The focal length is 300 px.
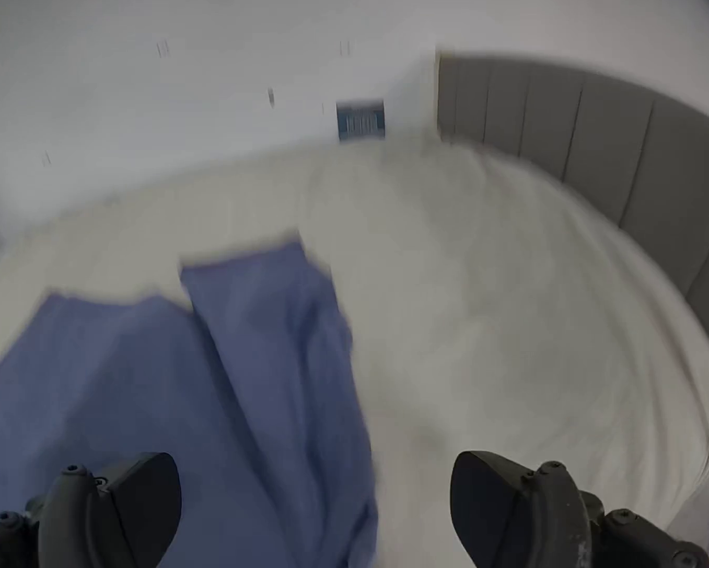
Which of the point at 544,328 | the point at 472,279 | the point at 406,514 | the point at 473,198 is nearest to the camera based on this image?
the point at 406,514

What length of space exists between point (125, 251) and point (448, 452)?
23.56 inches

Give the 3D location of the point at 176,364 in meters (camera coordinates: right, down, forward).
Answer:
(-0.177, 0.078, 0.252)

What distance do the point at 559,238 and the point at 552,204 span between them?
4.05 inches

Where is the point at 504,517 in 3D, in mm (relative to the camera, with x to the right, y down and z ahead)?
(45, 63, 59)

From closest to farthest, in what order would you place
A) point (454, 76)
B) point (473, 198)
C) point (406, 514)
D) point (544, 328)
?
point (406, 514) < point (544, 328) < point (473, 198) < point (454, 76)

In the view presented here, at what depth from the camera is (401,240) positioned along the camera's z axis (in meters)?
0.409

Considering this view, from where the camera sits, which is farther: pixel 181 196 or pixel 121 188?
pixel 121 188

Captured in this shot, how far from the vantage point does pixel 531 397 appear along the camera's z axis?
0.750 ft

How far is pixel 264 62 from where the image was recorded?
2.669ft

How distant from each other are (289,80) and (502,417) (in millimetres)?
1109

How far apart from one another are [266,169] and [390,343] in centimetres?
64.1

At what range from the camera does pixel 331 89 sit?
3.043 feet

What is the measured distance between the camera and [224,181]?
27.52 inches

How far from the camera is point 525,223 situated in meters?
0.435

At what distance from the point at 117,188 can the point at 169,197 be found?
54.5cm

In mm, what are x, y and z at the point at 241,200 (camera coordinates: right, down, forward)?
(-227, -177, 567)

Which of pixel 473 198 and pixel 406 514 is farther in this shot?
pixel 473 198

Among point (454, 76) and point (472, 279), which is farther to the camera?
point (454, 76)

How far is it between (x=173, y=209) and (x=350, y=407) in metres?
0.605

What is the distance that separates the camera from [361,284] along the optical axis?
0.343 m

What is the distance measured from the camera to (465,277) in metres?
0.348

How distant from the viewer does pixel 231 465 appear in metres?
0.183
